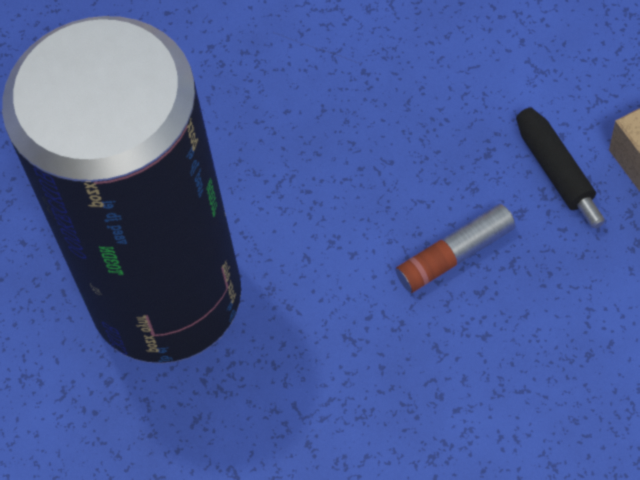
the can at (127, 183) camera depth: 41.3 centimetres.
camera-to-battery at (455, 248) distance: 52.7 centimetres.
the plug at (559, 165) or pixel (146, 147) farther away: The plug at (559, 165).
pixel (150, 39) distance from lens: 42.4 centimetres.
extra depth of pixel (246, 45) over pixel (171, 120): 17.1 centimetres.
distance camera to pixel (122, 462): 50.9 centimetres.
